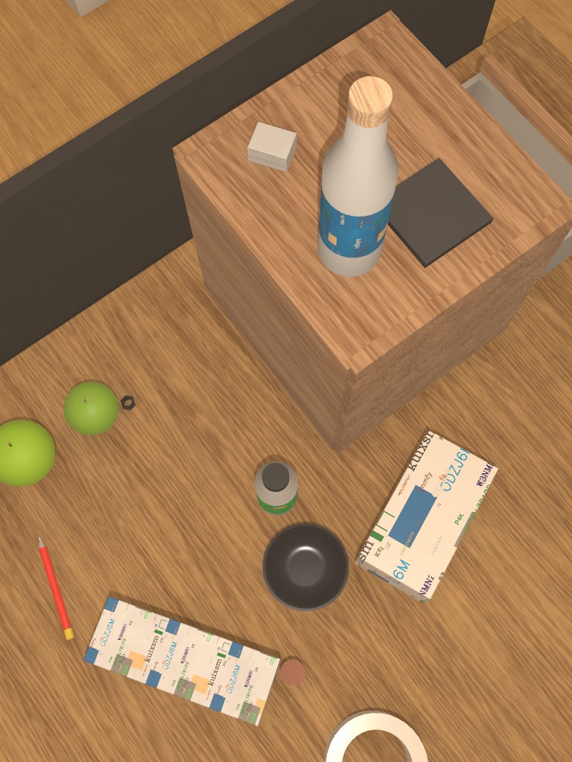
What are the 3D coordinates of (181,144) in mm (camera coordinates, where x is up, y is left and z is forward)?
(232, 103, 844)

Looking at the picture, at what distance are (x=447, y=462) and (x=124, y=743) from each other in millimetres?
485

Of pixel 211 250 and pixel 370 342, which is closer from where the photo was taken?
pixel 370 342

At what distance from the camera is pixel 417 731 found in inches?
38.26

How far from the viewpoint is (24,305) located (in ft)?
3.794

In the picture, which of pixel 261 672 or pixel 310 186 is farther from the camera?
pixel 261 672

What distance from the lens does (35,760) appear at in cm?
96.6

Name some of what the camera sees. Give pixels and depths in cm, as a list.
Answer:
- box [182, 660]: 93.2 cm
- block [272, 146]: 81.6 cm

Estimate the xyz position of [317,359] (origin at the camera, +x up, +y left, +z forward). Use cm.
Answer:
(2.1, -3.1, 84.6)

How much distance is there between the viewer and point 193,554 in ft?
3.393

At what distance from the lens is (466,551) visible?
3.388 feet

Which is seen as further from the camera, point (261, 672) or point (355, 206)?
point (261, 672)

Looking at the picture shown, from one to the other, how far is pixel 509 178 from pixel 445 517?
0.382 m

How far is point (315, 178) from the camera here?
83.2 cm

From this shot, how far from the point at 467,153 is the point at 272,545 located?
19.23 inches

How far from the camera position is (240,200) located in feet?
2.708

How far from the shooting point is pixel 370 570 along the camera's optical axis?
100.8cm

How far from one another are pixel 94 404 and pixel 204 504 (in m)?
0.180
